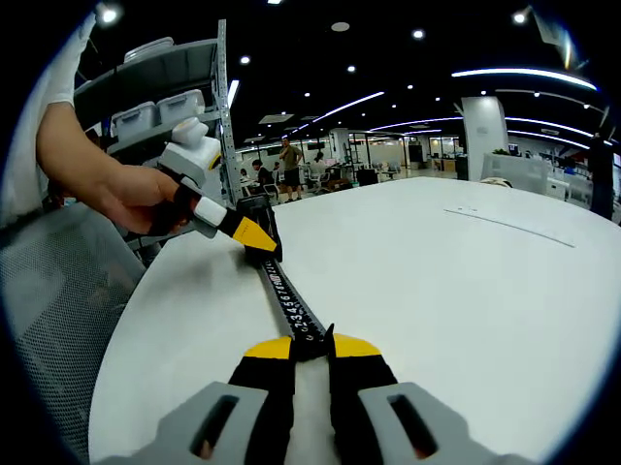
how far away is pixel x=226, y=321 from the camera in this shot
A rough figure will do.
16 centimeters

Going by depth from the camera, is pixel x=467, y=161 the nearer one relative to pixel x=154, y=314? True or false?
false

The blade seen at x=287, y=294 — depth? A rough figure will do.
17 centimeters

